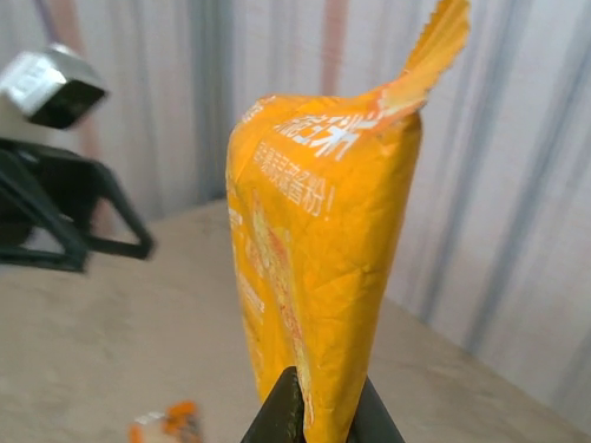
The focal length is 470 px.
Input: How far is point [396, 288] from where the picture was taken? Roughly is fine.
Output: ~757 millimetres
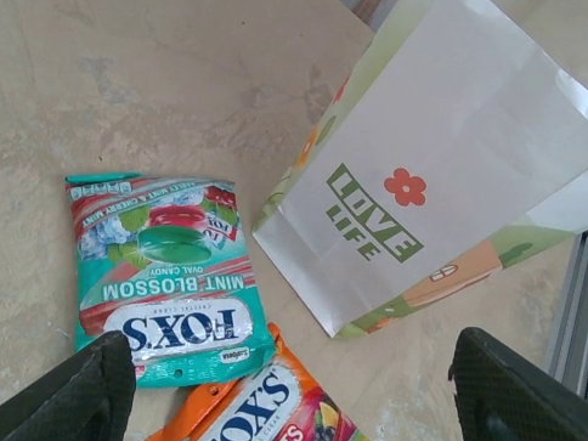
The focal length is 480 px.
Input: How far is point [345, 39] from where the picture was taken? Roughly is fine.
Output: ~608 millimetres
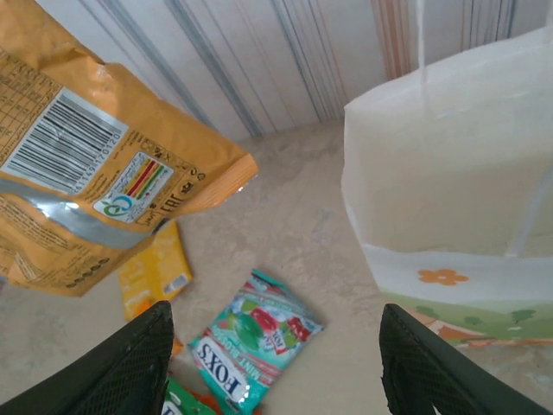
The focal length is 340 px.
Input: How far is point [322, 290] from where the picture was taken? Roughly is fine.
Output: ~458 millimetres
